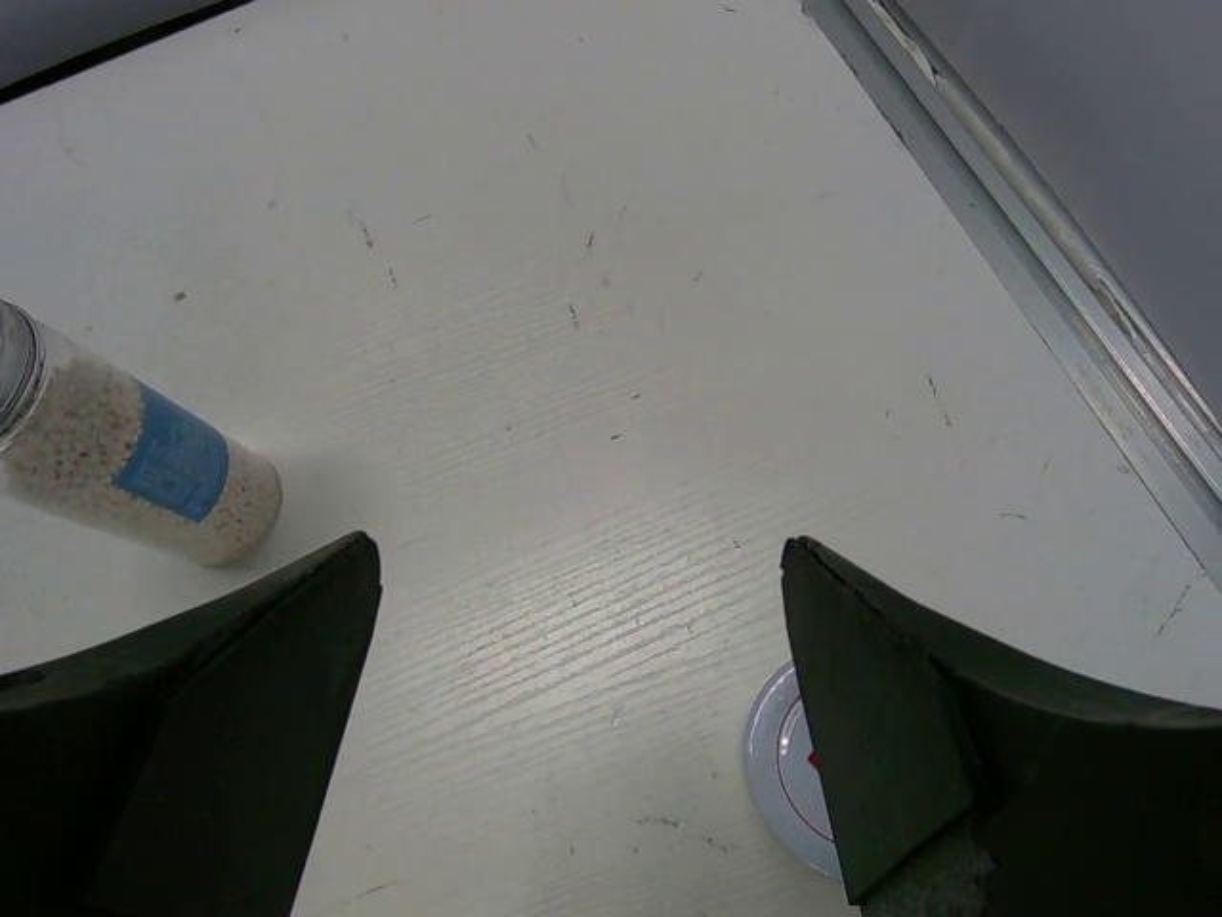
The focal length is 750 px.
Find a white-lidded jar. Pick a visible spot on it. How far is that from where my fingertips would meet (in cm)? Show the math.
Where the fingertips would meet: pixel (579, 553), depth ≈ 14.9 cm
White-lidded jar: pixel (100, 449), depth ≈ 26.1 cm
Forward = object depth - fingertip depth = 26.1 - 14.9 = 11.2 cm
Right of the fingertips ≈ -17.4 cm
Down from the fingertips ≈ -2.4 cm
Total distance = √(forward² + right² + down²) = √(11.2² + (-17.4)² + (-2.4)²) = 20.8 cm
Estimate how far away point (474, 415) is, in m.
0.359
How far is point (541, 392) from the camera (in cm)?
35.8
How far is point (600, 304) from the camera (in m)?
0.370
